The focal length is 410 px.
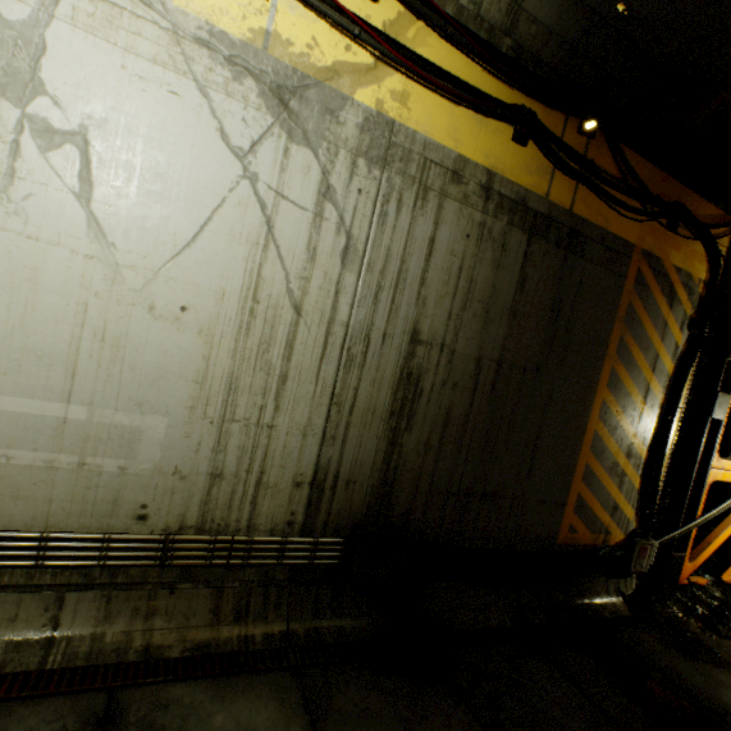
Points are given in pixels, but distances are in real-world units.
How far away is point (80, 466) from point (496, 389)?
4434 mm

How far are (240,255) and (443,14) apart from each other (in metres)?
3.17

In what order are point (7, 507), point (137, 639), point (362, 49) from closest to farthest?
point (7, 507) < point (137, 639) < point (362, 49)

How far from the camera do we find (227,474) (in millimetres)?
3954

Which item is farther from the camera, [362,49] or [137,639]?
[362,49]

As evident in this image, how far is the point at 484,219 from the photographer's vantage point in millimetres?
4790

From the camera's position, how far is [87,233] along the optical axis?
3338 mm

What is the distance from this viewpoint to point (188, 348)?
12.2ft

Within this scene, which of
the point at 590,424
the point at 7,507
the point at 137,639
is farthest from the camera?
the point at 590,424

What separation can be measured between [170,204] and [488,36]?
381cm

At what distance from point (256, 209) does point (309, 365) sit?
60.1 inches

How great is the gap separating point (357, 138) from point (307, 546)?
4.20 meters

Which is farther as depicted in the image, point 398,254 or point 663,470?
point 663,470

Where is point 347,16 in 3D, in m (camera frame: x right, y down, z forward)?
(-0.16, -3.18, 3.89)

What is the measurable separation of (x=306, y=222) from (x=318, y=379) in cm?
154

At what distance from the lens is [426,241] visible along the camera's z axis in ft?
14.9

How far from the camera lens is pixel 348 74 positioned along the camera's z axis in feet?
13.2

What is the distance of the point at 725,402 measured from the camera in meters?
7.12

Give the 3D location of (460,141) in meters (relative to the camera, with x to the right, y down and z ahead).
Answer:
(1.03, -2.43, 4.56)

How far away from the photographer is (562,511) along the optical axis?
231 inches

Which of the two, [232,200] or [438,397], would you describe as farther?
[438,397]

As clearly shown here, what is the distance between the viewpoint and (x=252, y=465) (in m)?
4.04

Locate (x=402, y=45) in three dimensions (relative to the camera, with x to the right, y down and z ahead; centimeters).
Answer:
(36, -308, 409)
